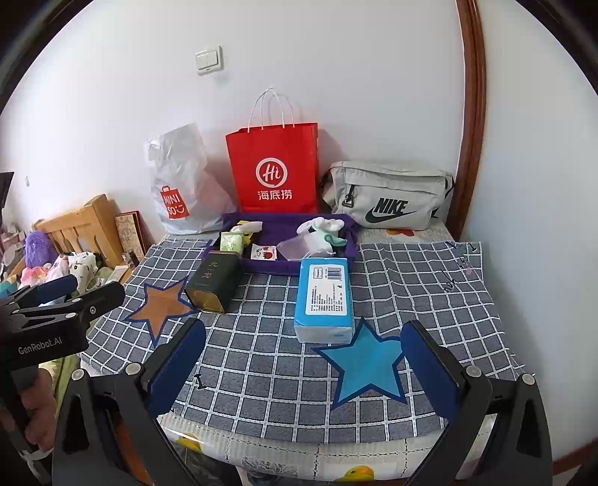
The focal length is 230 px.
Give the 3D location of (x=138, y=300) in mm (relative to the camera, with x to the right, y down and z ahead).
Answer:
(-393, 109, 441)

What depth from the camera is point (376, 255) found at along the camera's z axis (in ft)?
1.720

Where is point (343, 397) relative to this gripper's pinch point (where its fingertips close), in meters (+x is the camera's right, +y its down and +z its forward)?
(0.057, 0.169, 0.153)

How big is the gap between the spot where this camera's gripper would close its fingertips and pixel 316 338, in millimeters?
244

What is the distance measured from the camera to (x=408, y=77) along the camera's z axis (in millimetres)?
467

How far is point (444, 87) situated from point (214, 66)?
2.281 feet

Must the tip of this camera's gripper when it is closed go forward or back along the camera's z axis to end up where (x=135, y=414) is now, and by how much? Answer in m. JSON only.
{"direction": "back", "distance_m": 0.087}

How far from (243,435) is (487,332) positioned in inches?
18.05

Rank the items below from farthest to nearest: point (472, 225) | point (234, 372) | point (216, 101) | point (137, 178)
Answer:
point (137, 178) > point (472, 225) > point (216, 101) > point (234, 372)

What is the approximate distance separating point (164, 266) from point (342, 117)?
0.648 m

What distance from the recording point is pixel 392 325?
36.6cm

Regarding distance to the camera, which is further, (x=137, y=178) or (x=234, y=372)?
(x=137, y=178)

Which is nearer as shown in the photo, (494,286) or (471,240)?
(494,286)

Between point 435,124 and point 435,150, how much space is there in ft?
0.279

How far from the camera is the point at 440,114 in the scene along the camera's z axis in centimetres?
51.9

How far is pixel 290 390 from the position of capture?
0.985 feet

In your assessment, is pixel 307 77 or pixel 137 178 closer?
pixel 307 77

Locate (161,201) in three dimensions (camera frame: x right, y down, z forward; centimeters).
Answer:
(-41.8, -15.5, 57.5)

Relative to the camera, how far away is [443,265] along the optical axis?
487mm

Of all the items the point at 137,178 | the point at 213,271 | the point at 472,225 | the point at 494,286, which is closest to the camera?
the point at 213,271

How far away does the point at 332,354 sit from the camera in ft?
1.122

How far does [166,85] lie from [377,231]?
2.716ft

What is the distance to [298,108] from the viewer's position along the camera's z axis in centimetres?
56.6

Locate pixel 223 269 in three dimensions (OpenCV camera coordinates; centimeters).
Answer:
(-15.5, 3.0, 42.7)

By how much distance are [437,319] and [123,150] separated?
114.6cm

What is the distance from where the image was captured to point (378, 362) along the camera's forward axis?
0.321 meters

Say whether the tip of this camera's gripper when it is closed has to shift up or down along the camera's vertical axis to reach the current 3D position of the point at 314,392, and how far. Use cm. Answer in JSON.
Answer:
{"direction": "down", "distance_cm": 16.6}
